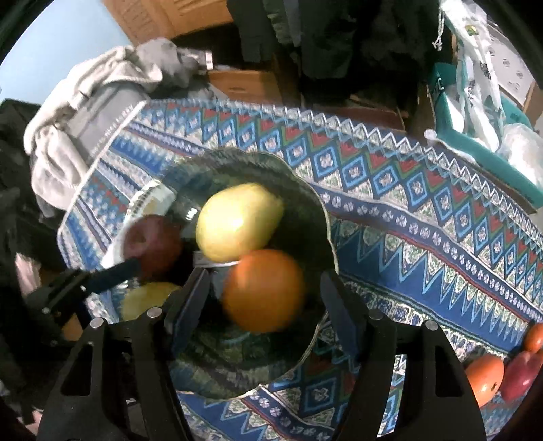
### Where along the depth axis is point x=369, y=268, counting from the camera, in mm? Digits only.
157

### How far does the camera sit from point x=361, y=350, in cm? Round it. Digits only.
6

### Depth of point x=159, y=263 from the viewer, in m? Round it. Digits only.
0.19

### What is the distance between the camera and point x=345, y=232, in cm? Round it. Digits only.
18

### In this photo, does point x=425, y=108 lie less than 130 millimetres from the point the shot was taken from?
No.

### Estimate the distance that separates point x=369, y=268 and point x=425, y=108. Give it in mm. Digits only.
411

